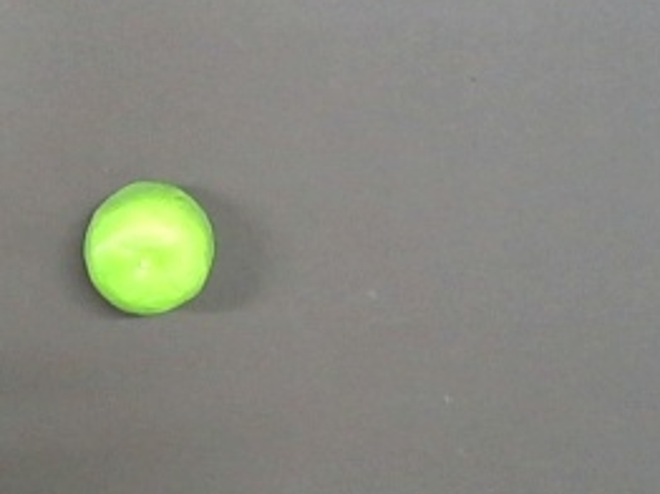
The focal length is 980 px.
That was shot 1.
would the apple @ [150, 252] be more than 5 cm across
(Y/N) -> Y
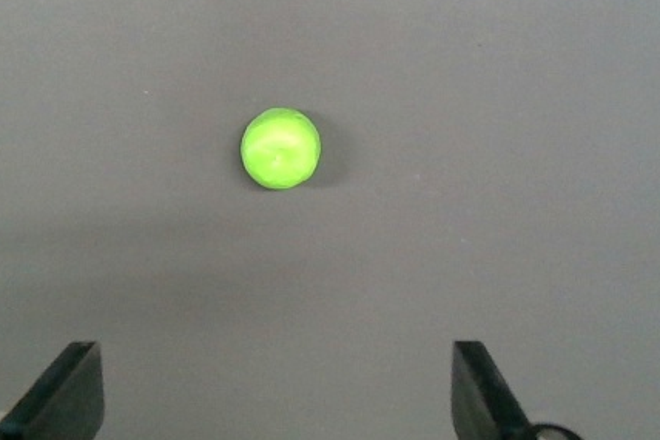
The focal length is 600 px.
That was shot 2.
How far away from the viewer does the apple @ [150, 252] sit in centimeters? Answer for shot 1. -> about 55.2 cm
